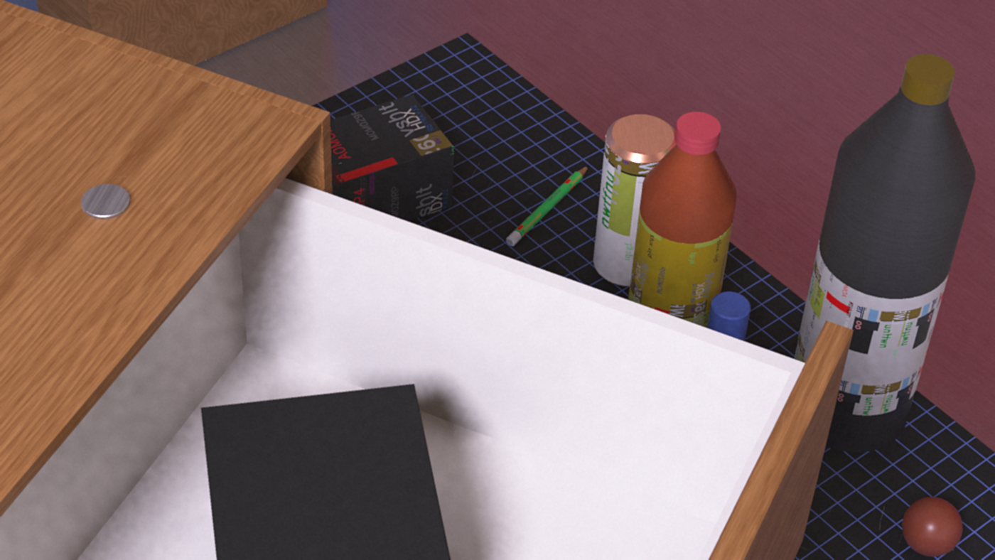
Between the pen @ x=546, y=207 and the ball @ x=932, y=526, the greater distance from the camera belongs to the pen.
The distance from the camera to the surface at x=359, y=70 is 3.04 m.
The distance between the lens and the can @ x=624, y=190 is 1.42 m.
The bottle @ x=684, y=224 sits 1.34 m from the camera.
Depth comparison of the surface at x=753, y=229 and the surface at x=493, y=130: the farther is the surface at x=753, y=229.
As for the surface at x=200, y=283 and the surface at x=924, y=322, the farther away is the surface at x=924, y=322.
From where the picture was taken, the surface at x=66, y=214 is about 0.83 m away.
